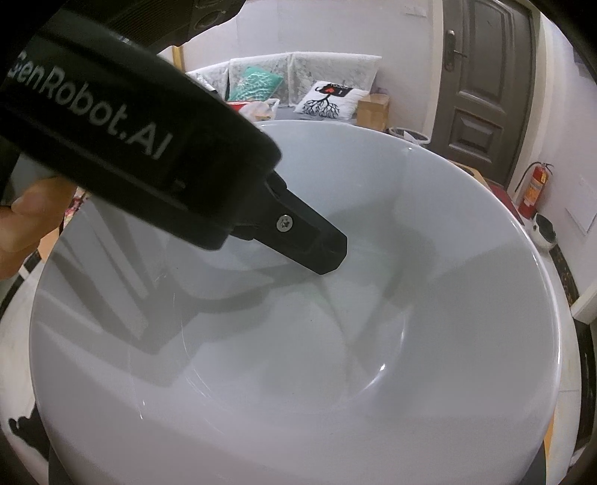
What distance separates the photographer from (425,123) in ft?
4.491

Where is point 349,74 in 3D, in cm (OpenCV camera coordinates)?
(36.7, -126.1, 123.5)

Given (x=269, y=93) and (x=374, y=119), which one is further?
(x=269, y=93)

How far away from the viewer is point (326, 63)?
121.9 centimetres

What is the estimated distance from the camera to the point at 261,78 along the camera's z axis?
1378mm

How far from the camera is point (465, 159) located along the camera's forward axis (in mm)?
1535

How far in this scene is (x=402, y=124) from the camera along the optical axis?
145.3 cm

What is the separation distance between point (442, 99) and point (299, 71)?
117.7 centimetres

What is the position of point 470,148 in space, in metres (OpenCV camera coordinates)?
(1.549, -0.933, 1.457)

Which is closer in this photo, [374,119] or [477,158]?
[374,119]

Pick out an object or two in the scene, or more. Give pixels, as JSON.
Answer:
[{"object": "top white bowl", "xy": [336, 373]}]

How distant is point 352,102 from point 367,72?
40.9 centimetres

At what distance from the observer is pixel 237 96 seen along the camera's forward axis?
60.27 inches

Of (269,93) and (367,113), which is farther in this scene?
(269,93)

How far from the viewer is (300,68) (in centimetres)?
129.2

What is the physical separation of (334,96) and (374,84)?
37.4 centimetres

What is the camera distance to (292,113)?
4.293 feet

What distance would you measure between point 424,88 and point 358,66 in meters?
0.523
